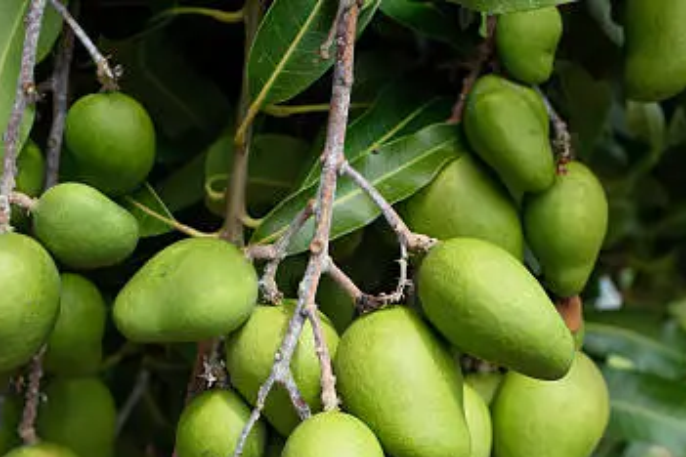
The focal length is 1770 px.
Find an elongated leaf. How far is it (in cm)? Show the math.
Location: (382, 172)
Edges: (258, 241), (460, 135)
Span in the image = sqrt((460 - 258)**2 + (241 - 135)**2) = 228 px
True span ~ 13.4 cm
Distance = focal length * true span / span in the image = 1770 * 13.4 / 228 = 104.0 cm
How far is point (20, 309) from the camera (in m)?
0.912
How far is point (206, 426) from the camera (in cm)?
94.8
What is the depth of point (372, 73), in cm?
116.0
